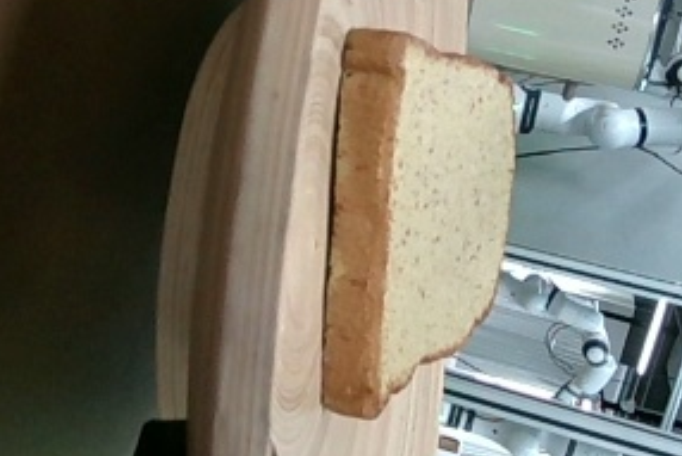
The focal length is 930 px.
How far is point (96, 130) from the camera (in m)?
0.178
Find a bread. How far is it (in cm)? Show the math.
Position in the image: (418, 223)
Endpoints: (404, 389), (432, 46)
Size in pixels = √((432 − 404)² + (389 − 46)²) = 344 px
Actual size ≈ 7.6 cm
Distance from the camera = focal length × actual size / size in pixels = 930 × 7.6 / 344 = 20.5 cm
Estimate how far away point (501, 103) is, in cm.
22.6
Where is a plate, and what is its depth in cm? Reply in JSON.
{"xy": [311, 261], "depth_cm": 18.1}
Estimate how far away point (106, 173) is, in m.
0.188
